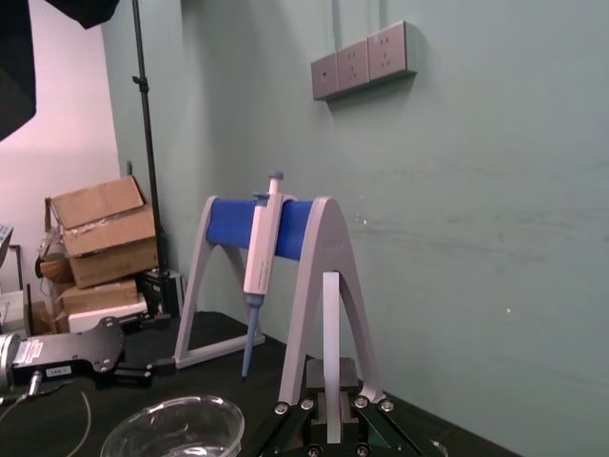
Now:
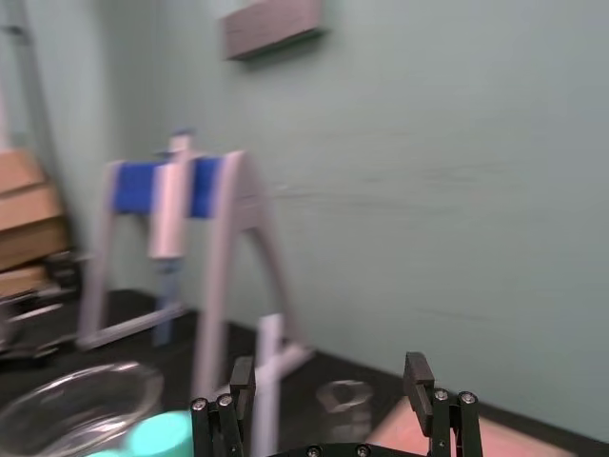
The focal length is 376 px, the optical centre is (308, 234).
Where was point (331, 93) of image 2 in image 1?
[417, 132]
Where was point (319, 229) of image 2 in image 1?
[398, 267]
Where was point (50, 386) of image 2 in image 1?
[155, 408]
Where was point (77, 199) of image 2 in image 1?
[172, 222]
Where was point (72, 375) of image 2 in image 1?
[172, 401]
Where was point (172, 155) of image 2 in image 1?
[265, 198]
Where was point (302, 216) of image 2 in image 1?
[381, 252]
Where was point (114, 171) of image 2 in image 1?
[210, 205]
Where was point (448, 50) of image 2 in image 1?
[547, 90]
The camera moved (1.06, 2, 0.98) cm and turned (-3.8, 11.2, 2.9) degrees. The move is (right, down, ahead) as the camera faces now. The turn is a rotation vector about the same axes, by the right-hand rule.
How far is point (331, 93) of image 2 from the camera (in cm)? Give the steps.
Same point in image 1: (417, 132)
Lens distortion: small
Without the rotation = (417, 132) rotated by (3.8, -11.2, -2.9) degrees = (336, 105)
Disparity in y = 105 - 93 = 12 px
Pixels from centre = 105 - 234 = -129 px
Depth = (focal length · move down - pixels from centre · move ahead) / disparity = (376 · 2 - (-129) · 0.98) / 12 = (752 - (-126.42)) / 12 = 878.42 / 12 = 73.2 cm
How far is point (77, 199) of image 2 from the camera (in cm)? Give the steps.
Same point in image 1: (172, 222)
Lens distortion: small
Without the rotation = (172, 222) rotated by (3.8, -11.2, -2.9) degrees = (79, 204)
Disparity in y = 204 - 199 = 5 px, too small to triangulate
Depth ≈ 157.7 cm
